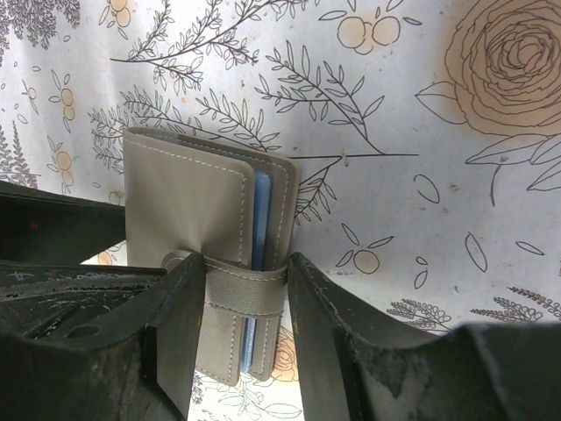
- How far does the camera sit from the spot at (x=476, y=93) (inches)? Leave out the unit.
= 4
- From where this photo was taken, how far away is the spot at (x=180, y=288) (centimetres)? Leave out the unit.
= 10
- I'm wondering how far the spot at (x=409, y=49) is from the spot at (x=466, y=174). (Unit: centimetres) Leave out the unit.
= 4
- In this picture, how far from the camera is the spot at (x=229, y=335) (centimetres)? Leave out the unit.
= 16
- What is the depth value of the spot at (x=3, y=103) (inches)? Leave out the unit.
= 9
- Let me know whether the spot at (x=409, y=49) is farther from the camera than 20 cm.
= No.
